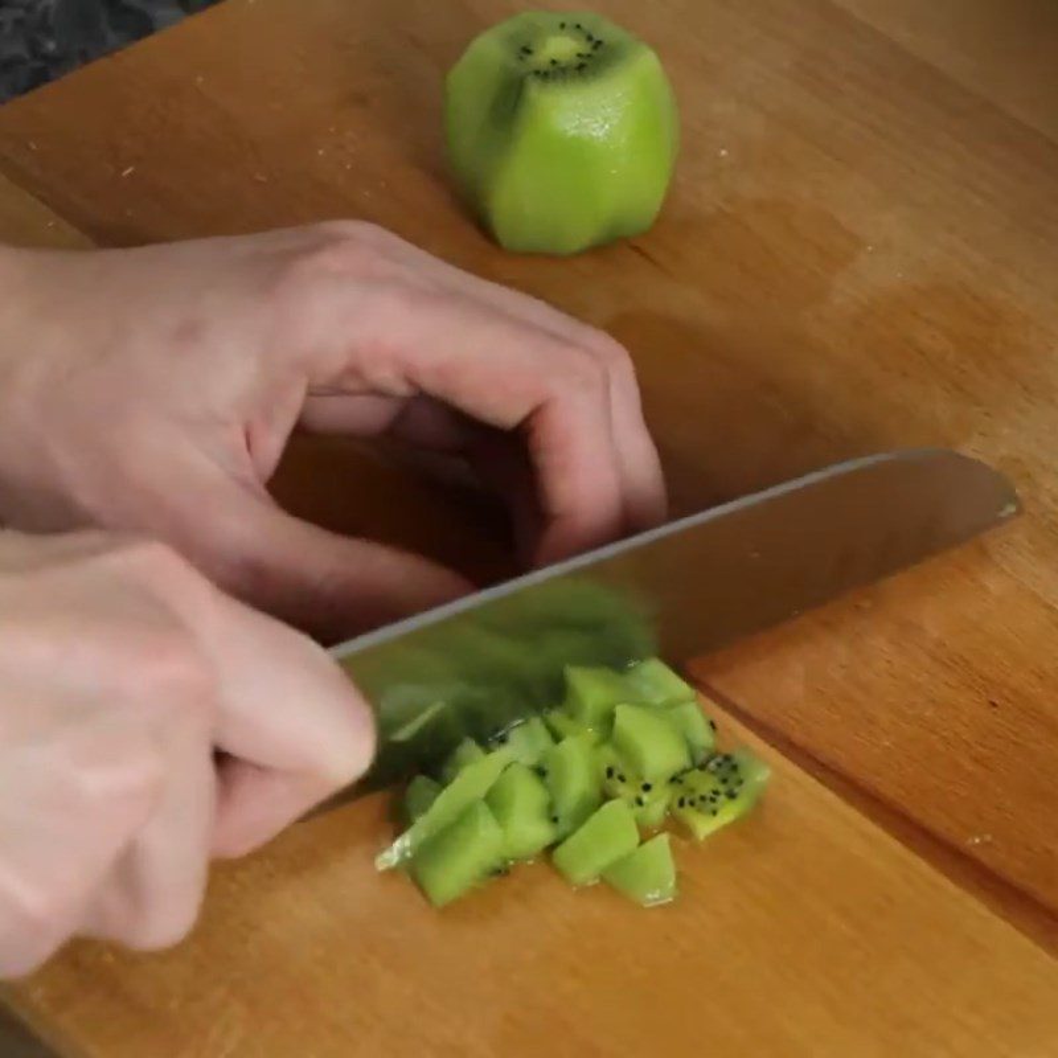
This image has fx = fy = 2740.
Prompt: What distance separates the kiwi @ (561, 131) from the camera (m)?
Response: 0.639 m

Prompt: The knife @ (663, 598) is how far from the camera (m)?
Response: 0.560 m

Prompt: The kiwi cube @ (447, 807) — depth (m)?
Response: 0.545 m

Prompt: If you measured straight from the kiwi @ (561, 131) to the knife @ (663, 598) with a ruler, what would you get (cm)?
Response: 13.4 cm

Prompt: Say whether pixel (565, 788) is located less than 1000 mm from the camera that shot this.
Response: yes

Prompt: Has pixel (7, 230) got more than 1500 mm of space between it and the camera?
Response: no

